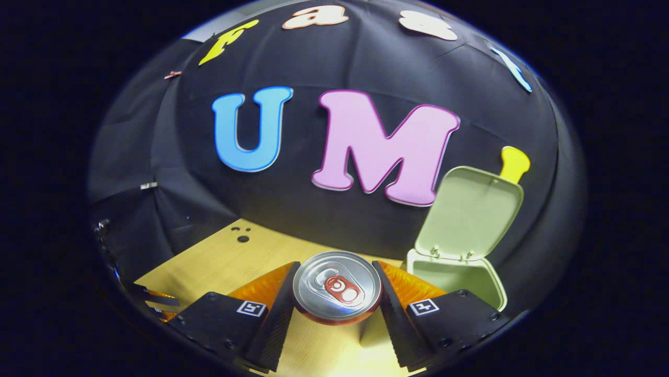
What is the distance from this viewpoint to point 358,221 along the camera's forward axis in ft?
1.668

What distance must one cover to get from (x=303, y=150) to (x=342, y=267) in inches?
15.22

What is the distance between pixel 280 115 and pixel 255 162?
177 millimetres

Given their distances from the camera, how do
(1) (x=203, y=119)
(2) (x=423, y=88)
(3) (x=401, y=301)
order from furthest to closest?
(1) (x=203, y=119) > (2) (x=423, y=88) > (3) (x=401, y=301)

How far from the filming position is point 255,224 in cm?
73.9

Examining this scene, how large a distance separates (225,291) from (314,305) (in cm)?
48.9

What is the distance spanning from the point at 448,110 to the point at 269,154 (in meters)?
0.496

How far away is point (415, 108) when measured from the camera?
311 millimetres

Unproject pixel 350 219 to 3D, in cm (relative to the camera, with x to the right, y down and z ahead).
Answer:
(5.0, 8.7, 51.1)

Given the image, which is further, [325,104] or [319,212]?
[319,212]

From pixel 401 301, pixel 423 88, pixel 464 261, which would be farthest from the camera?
pixel 423 88

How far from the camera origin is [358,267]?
0.100 metres

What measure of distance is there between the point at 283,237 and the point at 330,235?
0.783 ft

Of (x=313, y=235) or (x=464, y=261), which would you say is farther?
(x=313, y=235)

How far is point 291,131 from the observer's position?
1.333 feet

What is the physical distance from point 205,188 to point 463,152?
0.955m

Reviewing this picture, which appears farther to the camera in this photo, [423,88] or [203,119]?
[203,119]

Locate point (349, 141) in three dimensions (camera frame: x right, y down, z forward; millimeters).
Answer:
(35, -143, 389)

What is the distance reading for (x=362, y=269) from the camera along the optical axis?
0.099 meters

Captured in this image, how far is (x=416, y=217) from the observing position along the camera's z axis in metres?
0.443

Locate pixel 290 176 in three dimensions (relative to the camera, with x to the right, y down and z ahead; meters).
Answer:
(-0.128, -0.058, 0.477)

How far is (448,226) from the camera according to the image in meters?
0.228

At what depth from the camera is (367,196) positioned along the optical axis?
454mm
